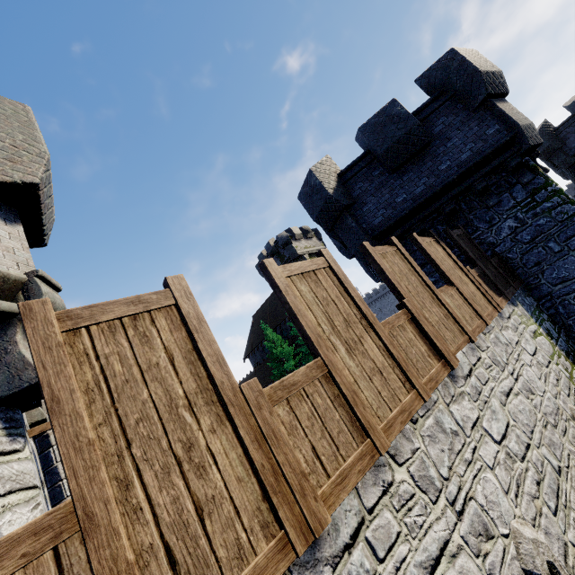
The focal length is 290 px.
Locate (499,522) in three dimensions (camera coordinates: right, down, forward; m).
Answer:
(2.10, 2.34, 2.86)

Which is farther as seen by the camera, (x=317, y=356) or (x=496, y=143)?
(x=496, y=143)

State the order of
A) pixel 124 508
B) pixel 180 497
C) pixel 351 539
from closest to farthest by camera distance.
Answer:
pixel 124 508, pixel 180 497, pixel 351 539

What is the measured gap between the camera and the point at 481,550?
101 inches

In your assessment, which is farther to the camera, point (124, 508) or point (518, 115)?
point (518, 115)

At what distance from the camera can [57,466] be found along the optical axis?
4137 millimetres

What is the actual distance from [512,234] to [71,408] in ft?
33.8

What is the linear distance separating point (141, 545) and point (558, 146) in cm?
2844

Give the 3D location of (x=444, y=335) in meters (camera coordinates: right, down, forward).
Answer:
(2.37, 0.73, 4.34)

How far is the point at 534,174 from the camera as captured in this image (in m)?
7.99

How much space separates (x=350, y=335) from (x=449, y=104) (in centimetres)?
916

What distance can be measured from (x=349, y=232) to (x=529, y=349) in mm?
5633

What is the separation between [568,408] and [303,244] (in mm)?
33107

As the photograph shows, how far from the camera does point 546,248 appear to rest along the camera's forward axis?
787 centimetres

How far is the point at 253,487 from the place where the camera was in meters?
1.95

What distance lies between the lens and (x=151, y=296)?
233cm

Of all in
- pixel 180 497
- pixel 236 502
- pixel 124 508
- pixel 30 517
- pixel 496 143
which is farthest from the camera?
pixel 496 143

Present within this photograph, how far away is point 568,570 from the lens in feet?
9.71

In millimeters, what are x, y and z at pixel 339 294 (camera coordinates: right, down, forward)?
(650, 85, 3615)

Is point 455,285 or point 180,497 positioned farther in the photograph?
point 455,285

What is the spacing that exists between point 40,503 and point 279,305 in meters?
38.3

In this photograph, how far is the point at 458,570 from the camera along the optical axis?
236 cm

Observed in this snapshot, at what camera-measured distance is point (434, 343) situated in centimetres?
397
